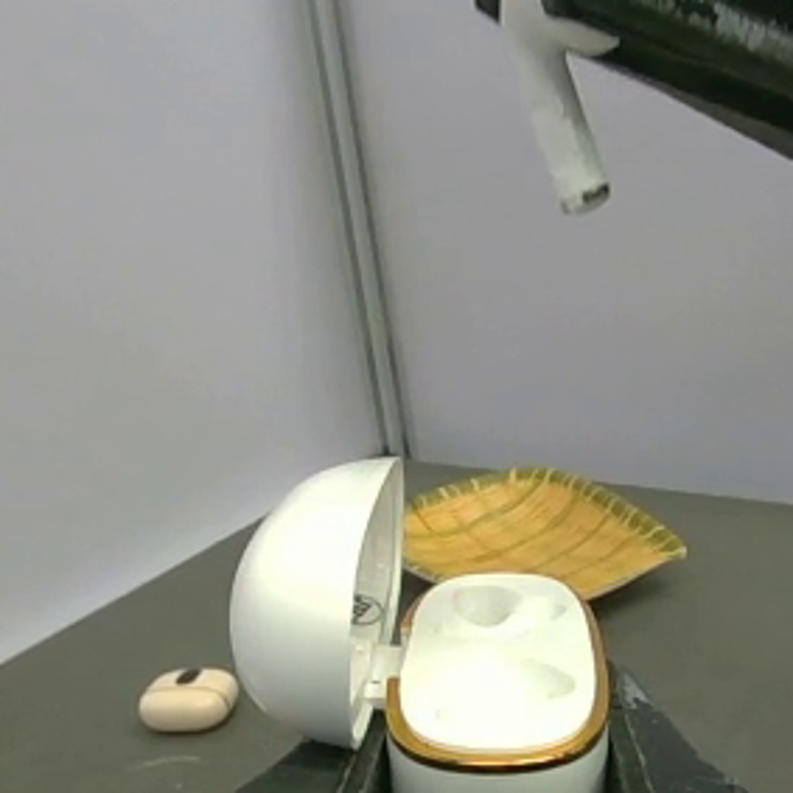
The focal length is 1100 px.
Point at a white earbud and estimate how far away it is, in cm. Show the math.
Location: (545, 40)
Opposite edges: (519, 71), (616, 42)
Size in pixels = √((616 − 519)² + (71 − 42)²) = 101 px
Actual size ≈ 1.1 cm
Distance = focal length × actual size / size in pixels = 1100 × 1.1 / 101 = 12.0 cm
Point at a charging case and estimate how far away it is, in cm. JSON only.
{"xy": [488, 690], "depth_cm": 11.4}
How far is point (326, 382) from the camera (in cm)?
101.3
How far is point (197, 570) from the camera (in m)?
0.838
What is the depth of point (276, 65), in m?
0.906
